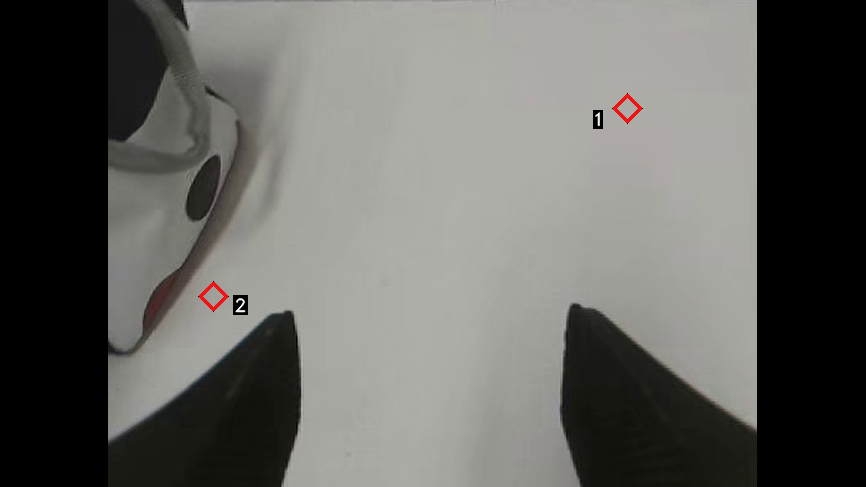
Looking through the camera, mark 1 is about 47.5 centimetres away.
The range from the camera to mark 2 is 42.3 centimetres.
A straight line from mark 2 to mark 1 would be 34.0 centimetres long.
